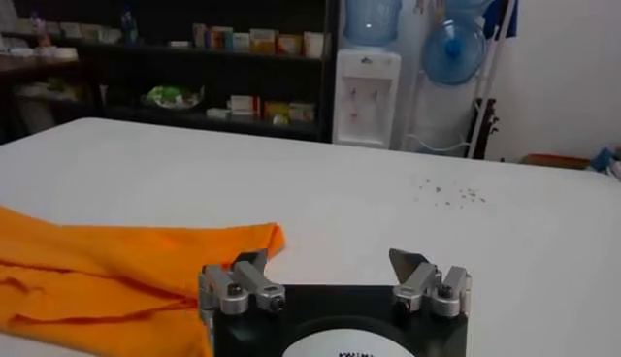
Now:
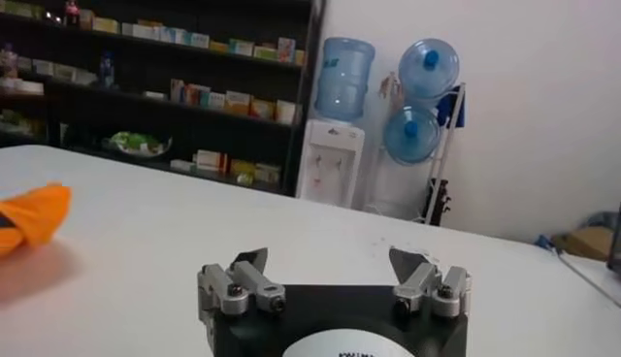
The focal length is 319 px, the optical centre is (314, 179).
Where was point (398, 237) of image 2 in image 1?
[443, 176]
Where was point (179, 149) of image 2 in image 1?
[213, 97]
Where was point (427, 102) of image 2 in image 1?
[471, 12]
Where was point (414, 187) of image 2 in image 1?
[458, 111]
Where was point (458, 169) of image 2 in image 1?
[507, 84]
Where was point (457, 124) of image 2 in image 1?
[508, 33]
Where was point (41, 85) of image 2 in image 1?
[74, 50]
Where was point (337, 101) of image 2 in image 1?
[368, 25]
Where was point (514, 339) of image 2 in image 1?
[569, 277]
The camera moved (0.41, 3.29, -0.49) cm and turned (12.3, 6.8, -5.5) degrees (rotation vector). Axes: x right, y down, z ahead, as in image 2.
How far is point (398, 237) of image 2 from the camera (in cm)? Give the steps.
Match in image 1: (443, 176)
Lens distortion: small
Without the rotation = (443, 176) rotated by (-12.3, -6.8, 5.5) degrees = (400, 255)
Shift in y = 255 - 237 = 18 px
Pixels from centre = 255 - 179 = 76 px
Depth = (focal length * move down - pixels from centre * move ahead) / shift = (319 * 3.29 - 76 * (-0.49)) / 18 = (1049.51 - (-37.24)) / 18 = 1086.75 / 18 = 60.4 cm
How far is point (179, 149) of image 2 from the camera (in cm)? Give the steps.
Match in image 1: (213, 97)
Lens distortion: small
Without the rotation = (213, 97) rotated by (-12.3, -6.8, 5.5) degrees = (179, 154)
Shift in y = 154 - 149 = 5 px, too small to triangulate
Depth by eye ~ 208.5 cm
